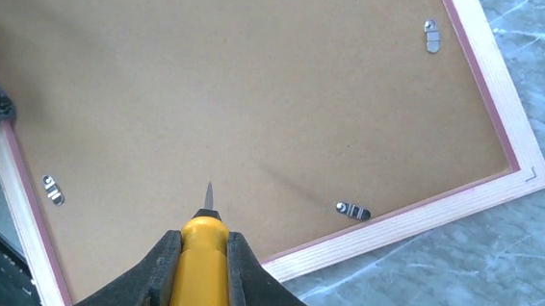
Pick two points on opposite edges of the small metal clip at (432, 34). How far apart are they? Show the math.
Real size ~ 2.3 cm
Edges: (430, 19), (435, 52)
Size in pixels = sqrt((435 - 430)**2 + (52 - 19)**2) = 33 px
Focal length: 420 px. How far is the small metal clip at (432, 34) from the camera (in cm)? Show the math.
Depth = focal length * real size / size in pixels = 420 * 2.3 / 33 = 29.3 cm
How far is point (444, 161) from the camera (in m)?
0.270
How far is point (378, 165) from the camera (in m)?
0.273
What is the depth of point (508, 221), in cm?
27.5
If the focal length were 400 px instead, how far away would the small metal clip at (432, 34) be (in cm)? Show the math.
Depth = focal length * real size / size in pixels = 400 * 2.3 / 33 = 27.9 cm
